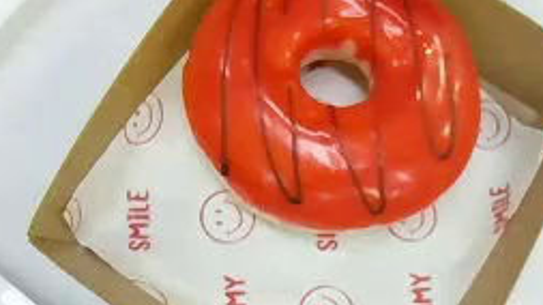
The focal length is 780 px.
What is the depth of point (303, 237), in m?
0.247
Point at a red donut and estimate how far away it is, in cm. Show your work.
Position in the image: (318, 164)
Edge pixels: (185, 91), (479, 91)
Size in the image = 479 − 185 = 294 px
Physical size ≈ 8.9 cm
Depth = focal length × physical size ÷ size in the image = 780 × 8.9 ÷ 294 = 23.6 cm
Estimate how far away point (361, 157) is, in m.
0.221
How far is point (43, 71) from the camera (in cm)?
23.8
